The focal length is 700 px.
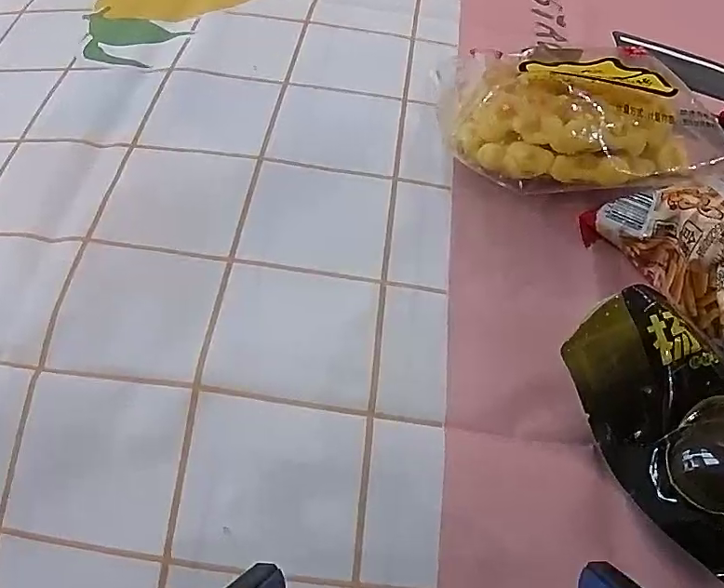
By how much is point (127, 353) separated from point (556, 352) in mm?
132

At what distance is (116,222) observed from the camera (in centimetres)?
22.7

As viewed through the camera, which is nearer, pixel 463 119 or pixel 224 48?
pixel 463 119

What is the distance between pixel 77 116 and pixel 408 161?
0.132 metres

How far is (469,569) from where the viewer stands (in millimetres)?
171

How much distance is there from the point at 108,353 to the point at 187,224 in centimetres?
5.4

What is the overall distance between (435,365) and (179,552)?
3.61 inches

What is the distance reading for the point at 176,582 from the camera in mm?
161

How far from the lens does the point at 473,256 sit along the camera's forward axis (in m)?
0.236

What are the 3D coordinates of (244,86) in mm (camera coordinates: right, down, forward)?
(-49, -86, 276)

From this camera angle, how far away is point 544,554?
6.89 inches

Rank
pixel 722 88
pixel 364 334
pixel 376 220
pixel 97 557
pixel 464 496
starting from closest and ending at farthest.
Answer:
pixel 97 557 → pixel 464 496 → pixel 364 334 → pixel 376 220 → pixel 722 88

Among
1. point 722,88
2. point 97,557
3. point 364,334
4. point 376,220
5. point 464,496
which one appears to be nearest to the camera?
point 97,557

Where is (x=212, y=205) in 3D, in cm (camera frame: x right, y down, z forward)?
(-5.1, -3.1, 23.6)

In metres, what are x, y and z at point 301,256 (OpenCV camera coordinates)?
(-0.020, -0.012, 0.226)

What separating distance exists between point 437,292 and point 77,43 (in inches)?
8.05

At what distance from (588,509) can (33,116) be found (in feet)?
0.819

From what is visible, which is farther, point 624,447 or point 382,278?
point 382,278

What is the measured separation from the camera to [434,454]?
19.0cm

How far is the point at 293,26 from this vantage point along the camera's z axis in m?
0.307

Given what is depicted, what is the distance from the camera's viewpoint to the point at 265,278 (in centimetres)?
21.9

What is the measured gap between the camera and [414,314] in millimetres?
218

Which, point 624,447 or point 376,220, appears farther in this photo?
point 376,220
